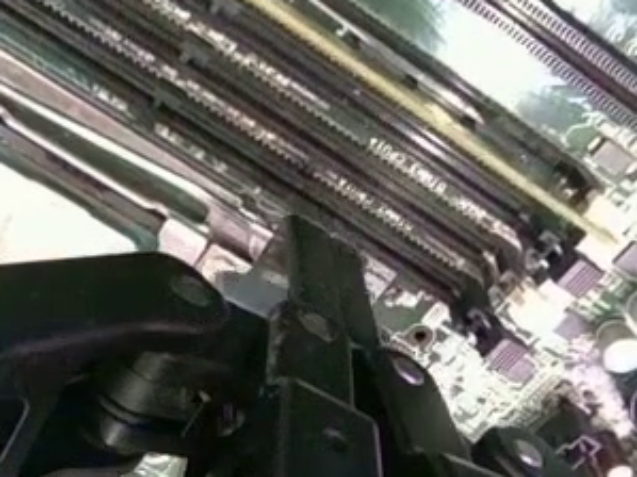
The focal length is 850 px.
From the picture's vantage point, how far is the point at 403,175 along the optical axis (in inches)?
6.61

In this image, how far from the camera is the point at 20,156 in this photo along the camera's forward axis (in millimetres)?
161

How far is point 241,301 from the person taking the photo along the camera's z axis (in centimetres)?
13.9

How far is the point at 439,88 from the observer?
0.161 meters

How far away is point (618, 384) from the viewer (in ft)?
0.625

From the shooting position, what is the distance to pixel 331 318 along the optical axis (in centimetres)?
13.4

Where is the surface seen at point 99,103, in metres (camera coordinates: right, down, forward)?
(-0.042, -0.026, 0.161)

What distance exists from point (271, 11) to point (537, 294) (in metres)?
0.072

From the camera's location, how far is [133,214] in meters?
0.167

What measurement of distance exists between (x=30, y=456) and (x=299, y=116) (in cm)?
8.7

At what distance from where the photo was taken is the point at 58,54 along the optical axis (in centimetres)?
15.7

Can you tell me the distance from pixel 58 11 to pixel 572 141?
9.9cm

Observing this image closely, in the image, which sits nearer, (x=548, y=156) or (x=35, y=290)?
(x=35, y=290)

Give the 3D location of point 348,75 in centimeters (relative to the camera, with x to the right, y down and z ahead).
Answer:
(0.5, -3.0, 16.0)

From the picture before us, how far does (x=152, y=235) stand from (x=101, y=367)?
2.57 inches

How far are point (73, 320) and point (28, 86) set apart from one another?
79 millimetres

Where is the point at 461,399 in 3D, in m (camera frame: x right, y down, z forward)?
(0.032, 0.037, 0.193)

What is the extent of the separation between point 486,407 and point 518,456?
0.076 meters

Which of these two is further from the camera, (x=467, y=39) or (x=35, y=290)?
(x=467, y=39)

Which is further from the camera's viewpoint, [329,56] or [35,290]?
[329,56]

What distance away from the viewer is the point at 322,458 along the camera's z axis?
0.089 m
